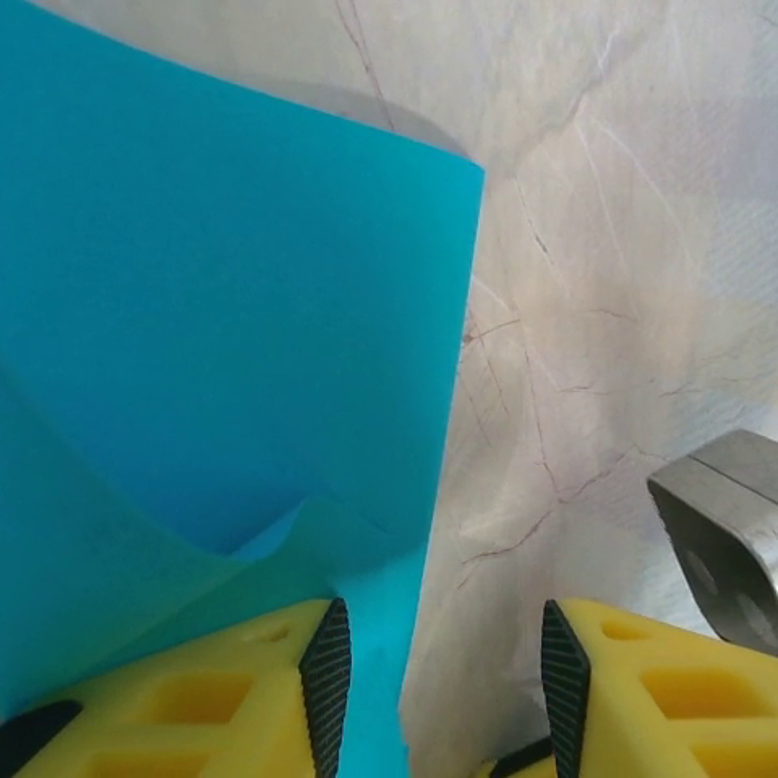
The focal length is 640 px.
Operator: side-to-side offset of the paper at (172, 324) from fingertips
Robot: Left 1.1 in
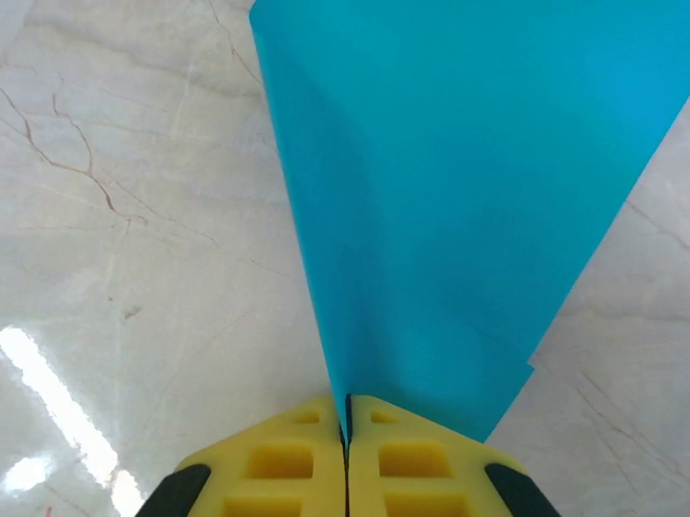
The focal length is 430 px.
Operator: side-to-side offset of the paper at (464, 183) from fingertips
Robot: Right 1.2 in
